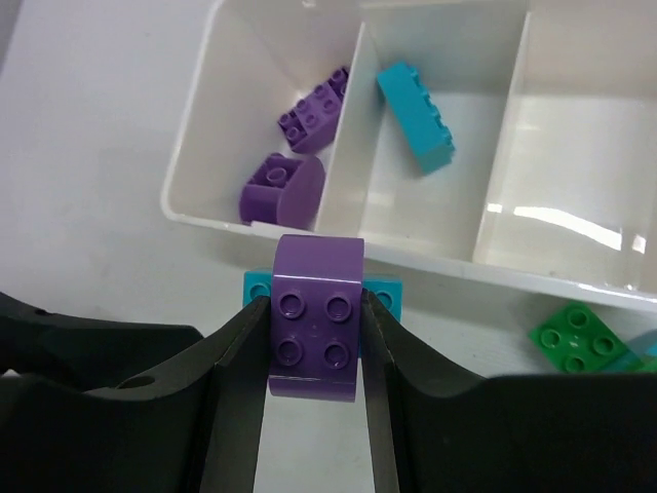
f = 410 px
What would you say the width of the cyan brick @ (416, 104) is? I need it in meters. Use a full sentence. Width-wise, the cyan brick @ (416, 104) comes in at 0.024 m.
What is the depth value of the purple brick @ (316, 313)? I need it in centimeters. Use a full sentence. The purple brick @ (316, 313) is at a depth of 13.8 cm.
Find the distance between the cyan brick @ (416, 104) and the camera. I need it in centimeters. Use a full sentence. The cyan brick @ (416, 104) is at a depth of 23.9 cm.
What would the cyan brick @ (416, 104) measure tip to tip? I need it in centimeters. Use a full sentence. The longest measurement of the cyan brick @ (416, 104) is around 7.0 cm.
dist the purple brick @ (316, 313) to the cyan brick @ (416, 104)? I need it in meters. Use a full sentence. The straight-line distance between the purple brick @ (316, 313) and the cyan brick @ (416, 104) is 0.158 m.
